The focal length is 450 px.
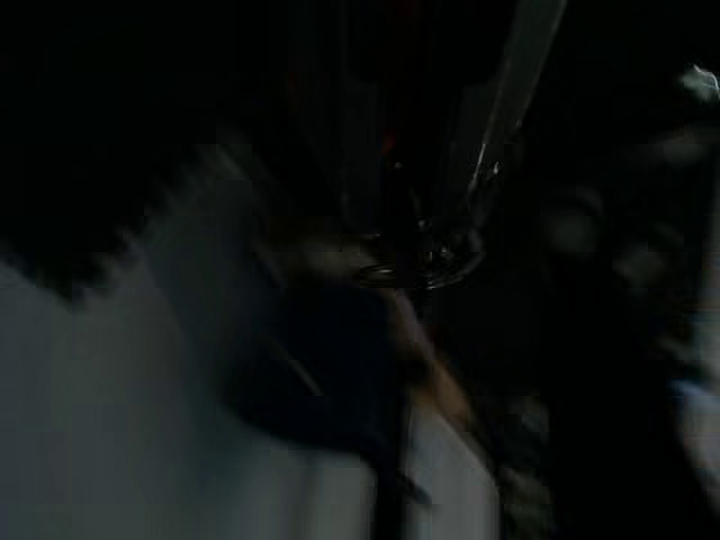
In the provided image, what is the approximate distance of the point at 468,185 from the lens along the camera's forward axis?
0.073m

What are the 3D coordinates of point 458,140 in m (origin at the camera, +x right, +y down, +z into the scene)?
(0.014, -0.020, 0.064)

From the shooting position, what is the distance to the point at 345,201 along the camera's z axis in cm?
7.7

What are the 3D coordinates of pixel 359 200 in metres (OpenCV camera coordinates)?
(0.000, -0.013, 0.077)

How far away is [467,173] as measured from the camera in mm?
71

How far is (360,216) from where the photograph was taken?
81 millimetres

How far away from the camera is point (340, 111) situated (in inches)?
2.48

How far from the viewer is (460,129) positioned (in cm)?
6.3

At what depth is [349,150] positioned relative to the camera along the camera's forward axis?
67 millimetres

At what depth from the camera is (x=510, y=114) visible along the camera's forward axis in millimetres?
63

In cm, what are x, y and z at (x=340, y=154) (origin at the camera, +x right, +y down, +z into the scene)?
(-0.3, -1.9, 6.8)

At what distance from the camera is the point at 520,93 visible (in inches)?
2.42
